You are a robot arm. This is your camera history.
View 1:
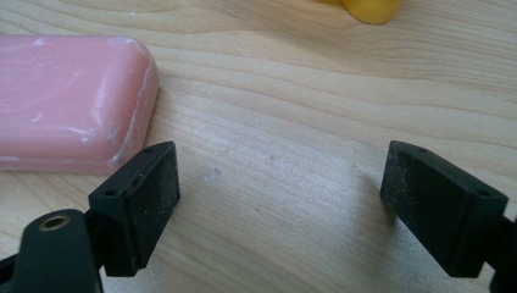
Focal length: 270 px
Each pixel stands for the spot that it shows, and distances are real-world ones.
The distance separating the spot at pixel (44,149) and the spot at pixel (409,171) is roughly 11.6 centimeters.
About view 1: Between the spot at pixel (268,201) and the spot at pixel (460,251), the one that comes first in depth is the spot at pixel (460,251).
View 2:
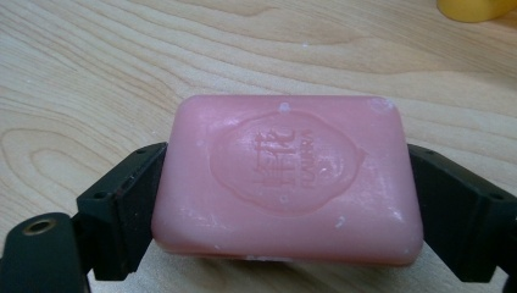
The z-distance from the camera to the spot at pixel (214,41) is 14.0 centimeters.
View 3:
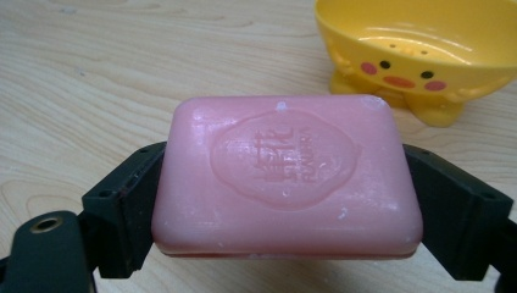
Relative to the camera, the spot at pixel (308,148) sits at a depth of 7.8 centimeters.
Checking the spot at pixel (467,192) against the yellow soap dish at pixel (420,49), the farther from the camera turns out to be the yellow soap dish at pixel (420,49).
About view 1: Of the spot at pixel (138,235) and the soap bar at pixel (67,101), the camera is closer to the spot at pixel (138,235).
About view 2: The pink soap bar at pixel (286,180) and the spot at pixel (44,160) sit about 11.1 centimeters from each other.
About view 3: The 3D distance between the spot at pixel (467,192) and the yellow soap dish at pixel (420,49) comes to 16.8 centimeters.
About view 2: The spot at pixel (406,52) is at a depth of 12.8 centimeters.
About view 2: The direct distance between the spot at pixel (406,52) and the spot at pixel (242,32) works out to 8.3 centimeters.
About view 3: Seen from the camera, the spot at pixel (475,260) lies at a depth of 6.5 centimeters.
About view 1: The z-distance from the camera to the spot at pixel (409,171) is 7.7 centimeters.
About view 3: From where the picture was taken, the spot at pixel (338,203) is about 7.1 centimeters away.
